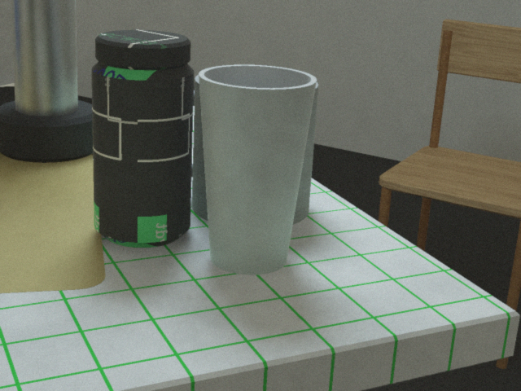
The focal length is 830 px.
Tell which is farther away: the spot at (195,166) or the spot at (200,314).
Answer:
spot at (195,166)
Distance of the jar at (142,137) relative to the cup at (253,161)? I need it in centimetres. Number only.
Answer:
7.3
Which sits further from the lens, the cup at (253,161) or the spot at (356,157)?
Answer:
spot at (356,157)
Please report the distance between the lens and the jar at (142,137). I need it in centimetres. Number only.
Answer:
48.9
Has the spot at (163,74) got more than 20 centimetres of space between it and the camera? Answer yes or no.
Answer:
Yes
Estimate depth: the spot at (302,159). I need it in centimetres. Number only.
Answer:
48.2
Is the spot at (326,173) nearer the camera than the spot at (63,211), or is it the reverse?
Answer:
spot at (63,211)
